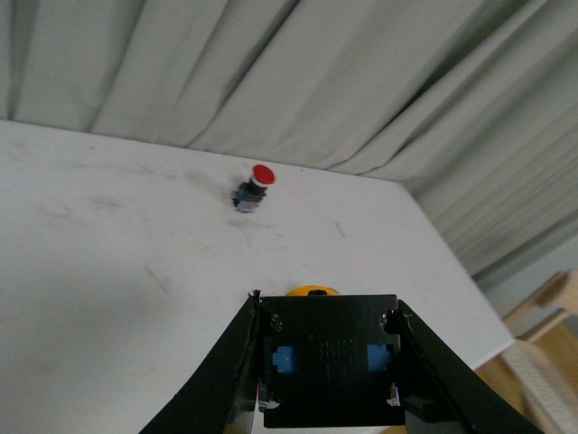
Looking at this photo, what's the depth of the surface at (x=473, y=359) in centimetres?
66.4 cm

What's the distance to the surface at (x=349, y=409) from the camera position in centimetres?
8.0 cm

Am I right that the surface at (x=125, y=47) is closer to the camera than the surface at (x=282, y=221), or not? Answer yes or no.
yes

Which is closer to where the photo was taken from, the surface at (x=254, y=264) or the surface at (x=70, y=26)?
the surface at (x=70, y=26)

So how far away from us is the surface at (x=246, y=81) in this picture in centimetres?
49.1 cm

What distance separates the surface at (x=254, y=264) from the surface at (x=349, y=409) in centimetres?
43.9 cm

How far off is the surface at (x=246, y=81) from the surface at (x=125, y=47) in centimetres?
15.4 cm

